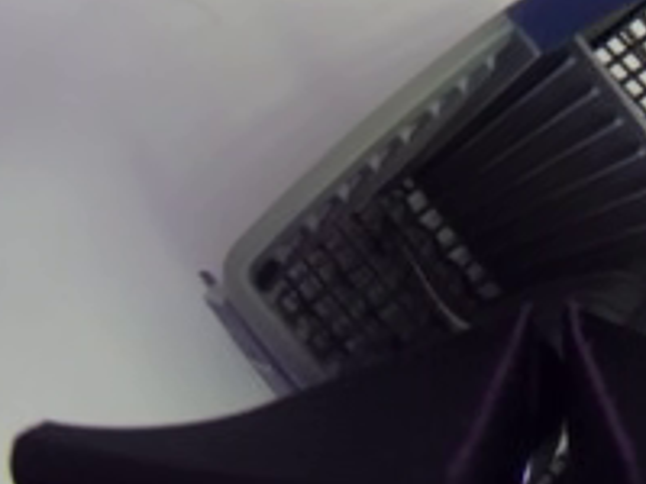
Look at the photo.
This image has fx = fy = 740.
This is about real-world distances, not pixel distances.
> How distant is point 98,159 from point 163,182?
2.2 cm
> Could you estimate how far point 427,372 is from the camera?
7.7 cm
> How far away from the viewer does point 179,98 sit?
22.9 cm
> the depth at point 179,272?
22.2 cm
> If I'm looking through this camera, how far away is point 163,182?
22.4 cm
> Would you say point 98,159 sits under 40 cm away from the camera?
yes
